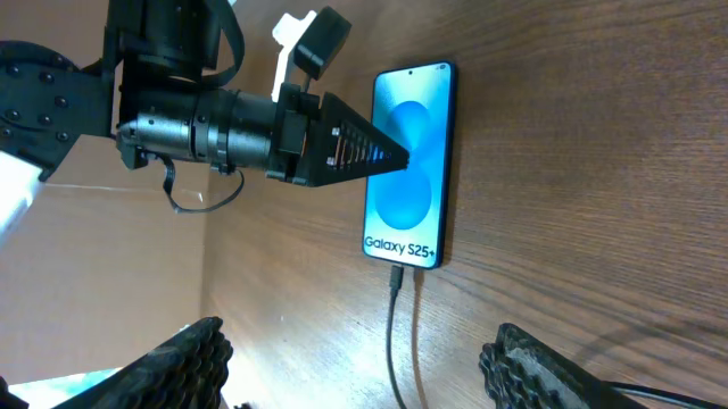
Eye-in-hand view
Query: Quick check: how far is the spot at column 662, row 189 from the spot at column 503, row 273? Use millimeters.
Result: Approximately 98 millimeters.
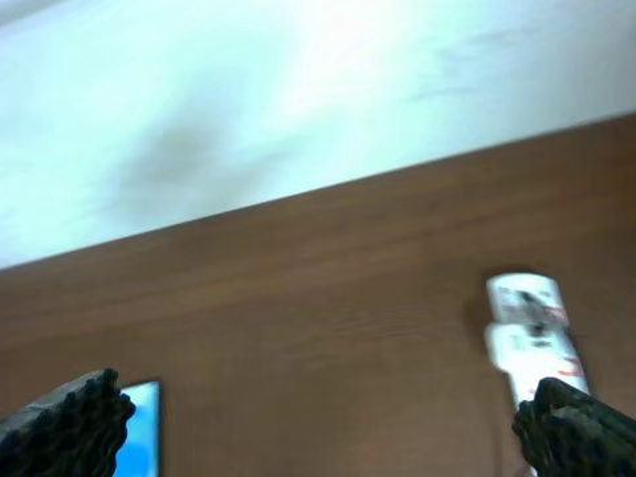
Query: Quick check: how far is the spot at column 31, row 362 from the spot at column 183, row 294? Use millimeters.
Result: Approximately 280 millimeters.
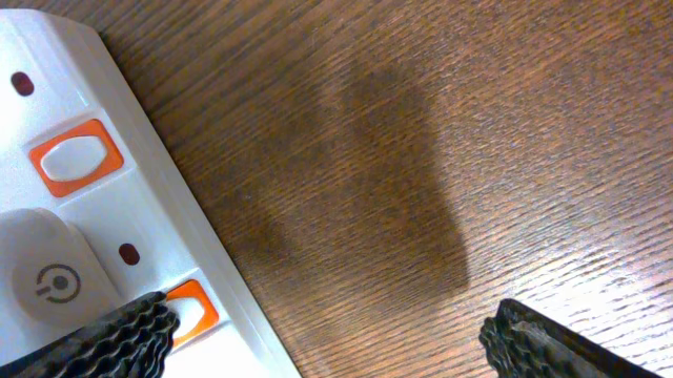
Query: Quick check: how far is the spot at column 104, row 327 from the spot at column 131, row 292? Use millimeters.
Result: Approximately 30 millimeters.
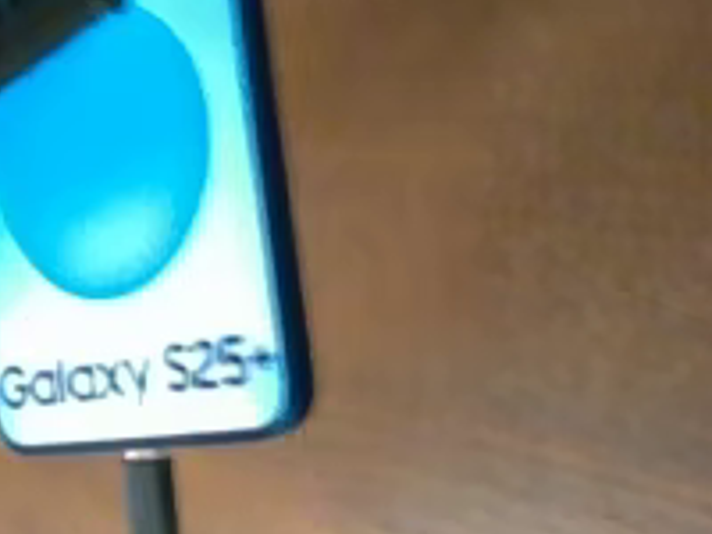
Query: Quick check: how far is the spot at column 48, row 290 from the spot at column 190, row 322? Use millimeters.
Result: Approximately 36 millimeters.
